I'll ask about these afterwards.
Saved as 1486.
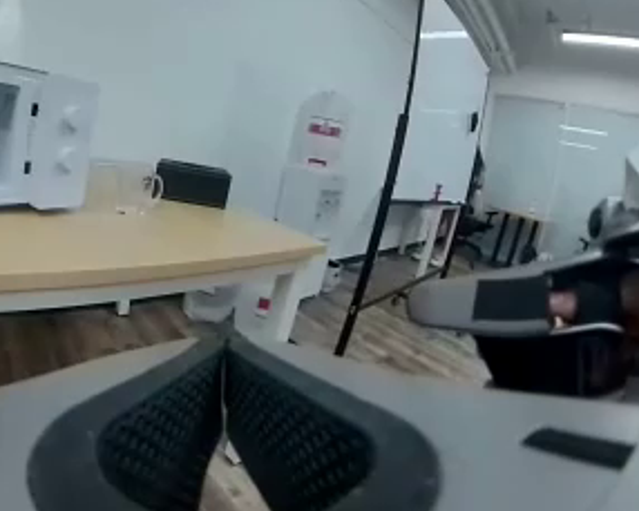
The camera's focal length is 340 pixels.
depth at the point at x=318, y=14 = 189.2 cm.
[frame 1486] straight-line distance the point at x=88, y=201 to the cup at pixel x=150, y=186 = 15.1 cm.
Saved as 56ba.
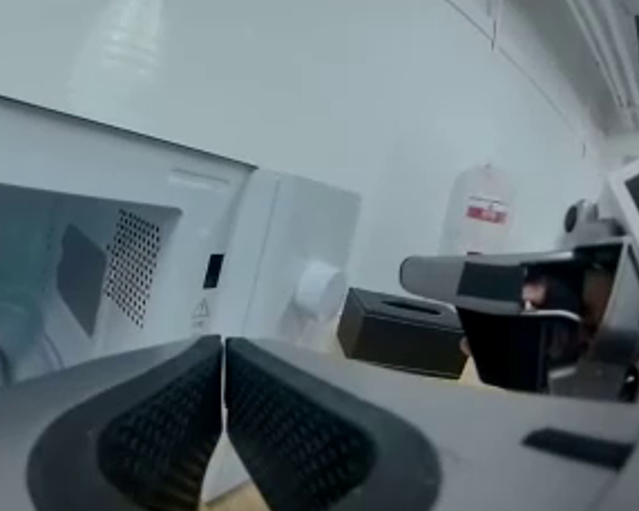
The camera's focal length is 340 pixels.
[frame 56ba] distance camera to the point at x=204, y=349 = 10.2 cm.
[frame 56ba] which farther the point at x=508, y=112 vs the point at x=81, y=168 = The point at x=508, y=112.
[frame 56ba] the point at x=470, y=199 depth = 174.1 cm.
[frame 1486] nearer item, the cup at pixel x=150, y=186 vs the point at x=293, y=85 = The cup at pixel x=150, y=186.
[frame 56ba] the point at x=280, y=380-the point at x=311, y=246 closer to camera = The point at x=280, y=380.
